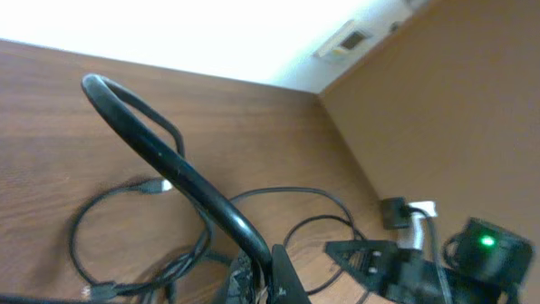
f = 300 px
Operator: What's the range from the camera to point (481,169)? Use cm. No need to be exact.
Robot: about 77 cm
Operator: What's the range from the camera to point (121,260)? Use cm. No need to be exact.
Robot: about 33 cm
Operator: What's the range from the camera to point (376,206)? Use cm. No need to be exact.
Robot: about 87 cm
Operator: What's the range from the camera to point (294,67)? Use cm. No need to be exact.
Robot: about 79 cm
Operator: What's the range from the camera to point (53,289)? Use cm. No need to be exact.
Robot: about 27 cm
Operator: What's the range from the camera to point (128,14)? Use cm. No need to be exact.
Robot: about 42 cm
